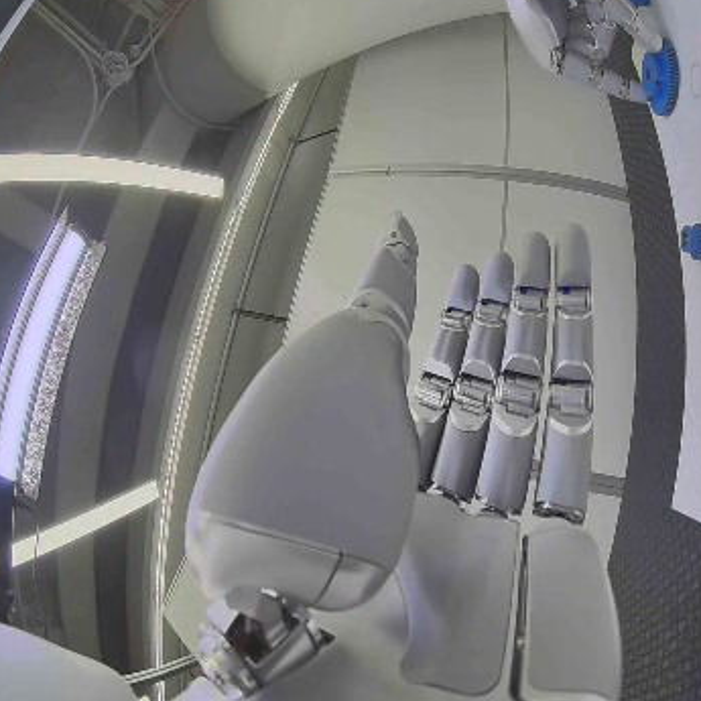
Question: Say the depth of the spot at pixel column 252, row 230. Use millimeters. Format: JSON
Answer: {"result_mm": 1669}

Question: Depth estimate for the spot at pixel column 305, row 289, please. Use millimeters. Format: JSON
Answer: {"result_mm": 1132}

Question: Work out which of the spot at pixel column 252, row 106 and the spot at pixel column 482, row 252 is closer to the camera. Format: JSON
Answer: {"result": "spot at pixel column 482, row 252"}

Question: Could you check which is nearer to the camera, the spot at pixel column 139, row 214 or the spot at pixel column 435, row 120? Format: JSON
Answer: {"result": "spot at pixel column 435, row 120"}

